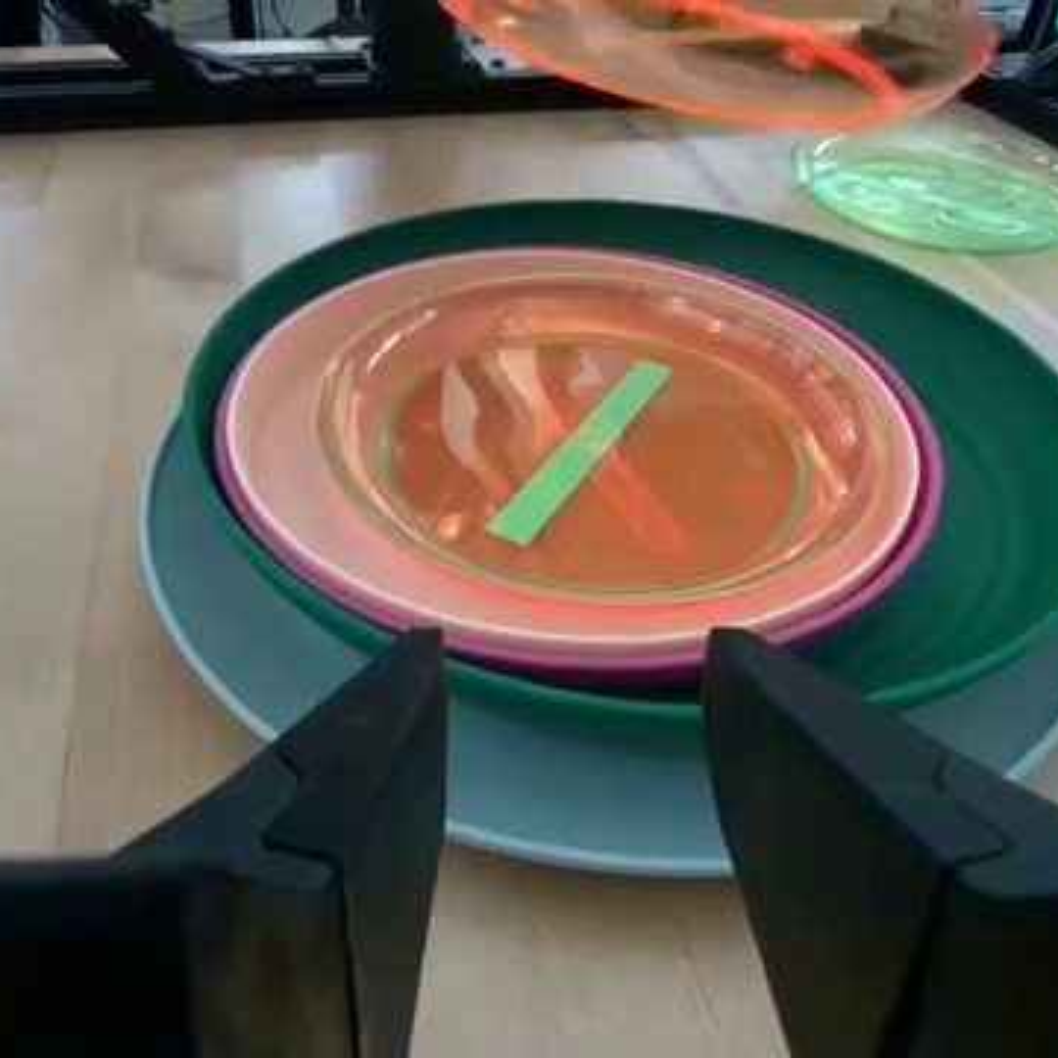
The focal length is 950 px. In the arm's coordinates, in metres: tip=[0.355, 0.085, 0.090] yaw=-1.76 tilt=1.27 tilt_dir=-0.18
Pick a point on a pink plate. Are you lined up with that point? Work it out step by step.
Pink plate: at (618, 442)
Where the gripper would land if lowered straight down: below the image
Gap right in the image ~ 0.026 m
Gap up in the image ~ 0.158 m
Image right, in the arm's axes = (cos(yaw), sin(yaw)) = (cos(-1.76), sin(-1.76)) = (-0.188, -0.982)
Image up, in the arm's axes = (-sin(yaw), cos(yaw)) = (0.982, -0.188)
Move = gap right * image right + gap up * image up = 0.026 * (-0.188, -0.982) + 0.158 * (0.982, -0.188) = (0.150, -0.055) m
New position = tip + move = (0.355, 0.085) + (0.150, -0.055) = (0.505, 0.030) m
Length of the move = sqrt(0.150**2 + (-0.055)**2) = 0.160 m
Lined up (within 0.02 m)? 0.160 >= 0.02, so no
